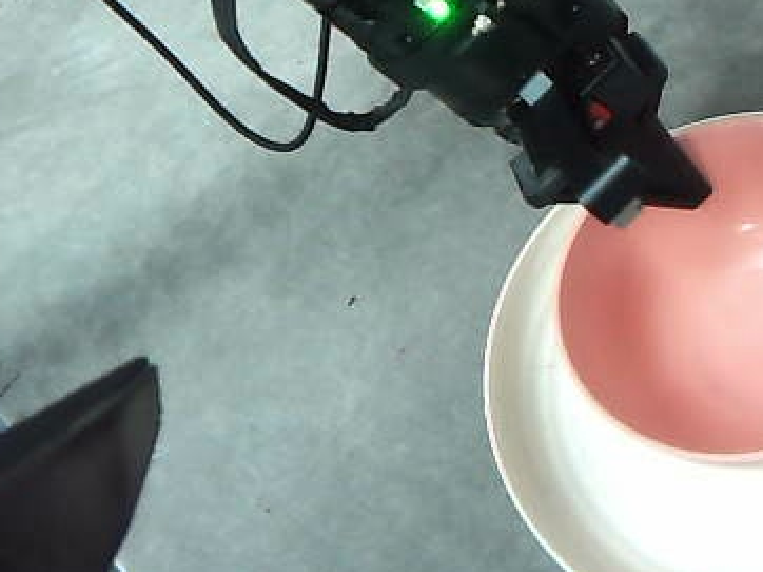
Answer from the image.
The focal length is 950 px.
What lateral correction lines the TCP up with the white plate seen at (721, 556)? About 8cm to the right.
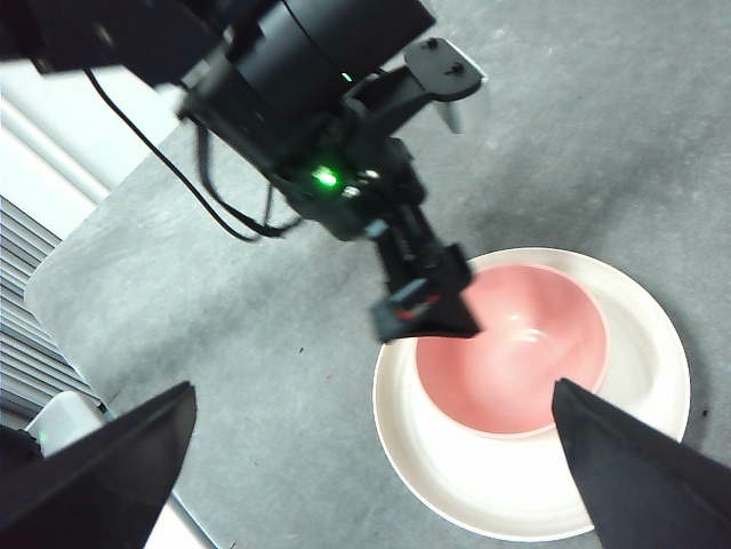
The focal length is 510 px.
What lateral correction lines the TCP up with the bowl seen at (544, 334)? About 12cm to the right.
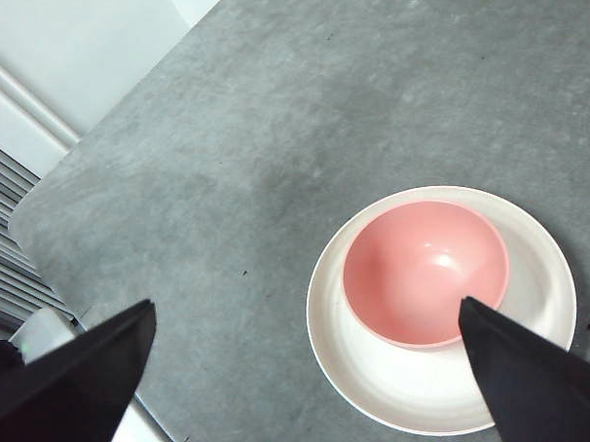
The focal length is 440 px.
What lateral correction lines the TCP up with the bowl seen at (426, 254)? About 10cm to the right.
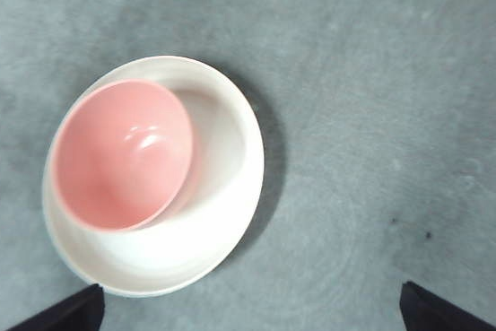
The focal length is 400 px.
What lateral correction lines the TCP up with the white plate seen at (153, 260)? About 8cm to the left.
